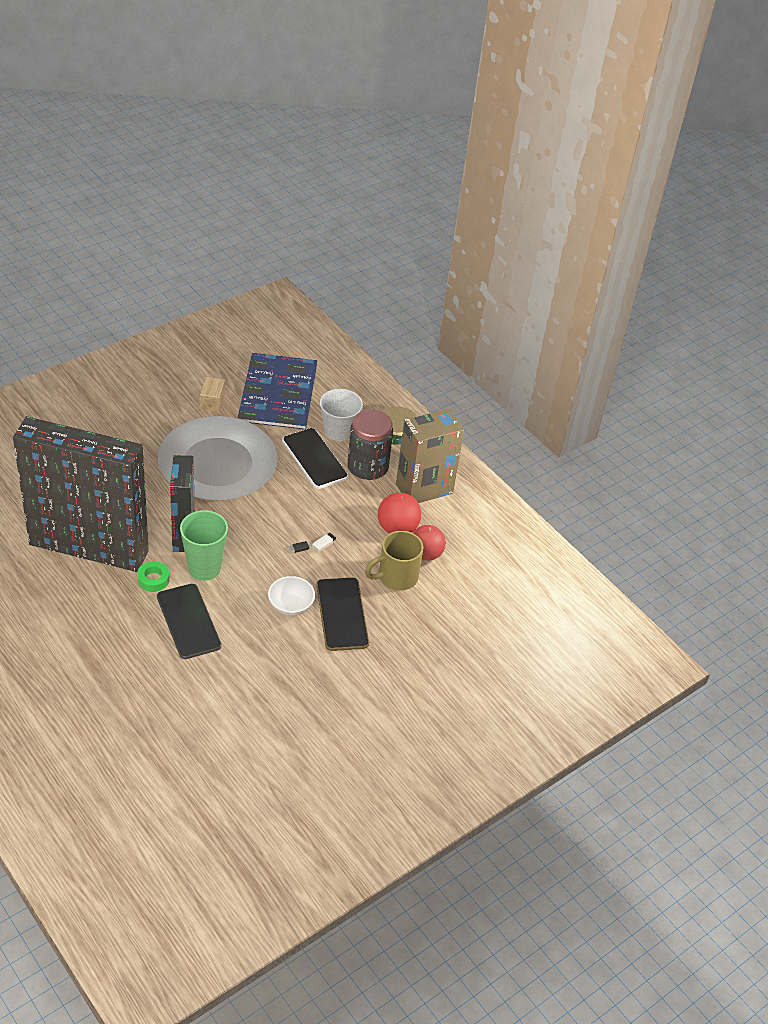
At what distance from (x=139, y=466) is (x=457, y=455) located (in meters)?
0.62

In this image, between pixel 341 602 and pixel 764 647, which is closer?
pixel 341 602

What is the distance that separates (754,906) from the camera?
9.725ft

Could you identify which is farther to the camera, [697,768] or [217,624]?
[697,768]

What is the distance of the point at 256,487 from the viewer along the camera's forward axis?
8.835 feet

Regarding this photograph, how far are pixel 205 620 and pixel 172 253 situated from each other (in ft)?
6.96

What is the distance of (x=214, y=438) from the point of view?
9.159 ft

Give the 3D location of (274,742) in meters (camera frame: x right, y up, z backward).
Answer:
(-0.182, -0.382, -2.322)

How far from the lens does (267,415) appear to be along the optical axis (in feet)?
9.32

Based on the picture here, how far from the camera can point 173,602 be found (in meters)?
2.50

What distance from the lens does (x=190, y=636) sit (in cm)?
244.6

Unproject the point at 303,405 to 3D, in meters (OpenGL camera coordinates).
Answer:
(-0.165, 0.218, -2.870)

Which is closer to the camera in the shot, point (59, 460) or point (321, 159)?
point (59, 460)

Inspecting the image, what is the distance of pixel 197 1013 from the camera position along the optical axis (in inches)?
79.24

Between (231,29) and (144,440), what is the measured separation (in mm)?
2469

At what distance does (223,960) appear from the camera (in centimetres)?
205.8

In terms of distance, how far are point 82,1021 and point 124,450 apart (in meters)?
1.13
